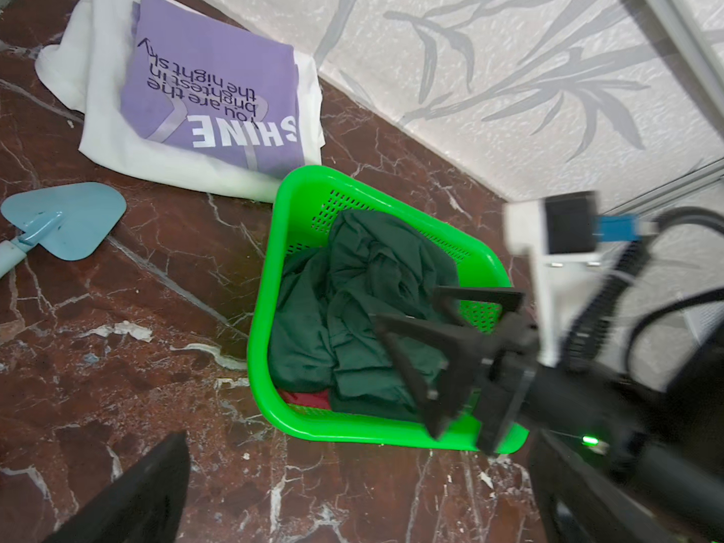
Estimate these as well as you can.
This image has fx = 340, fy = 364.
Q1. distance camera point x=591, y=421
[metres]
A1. I'd say 0.187 m.

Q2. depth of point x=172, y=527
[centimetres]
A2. Roughly 8.9 cm.

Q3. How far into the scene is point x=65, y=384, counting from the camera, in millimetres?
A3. The camera is 281 mm from point x=65, y=384.

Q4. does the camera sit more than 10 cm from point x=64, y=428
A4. Yep.

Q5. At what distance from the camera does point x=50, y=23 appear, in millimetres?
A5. It's roughly 363 mm from the lens.

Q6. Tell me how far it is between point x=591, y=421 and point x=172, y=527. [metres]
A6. Somewhere around 0.198 m.

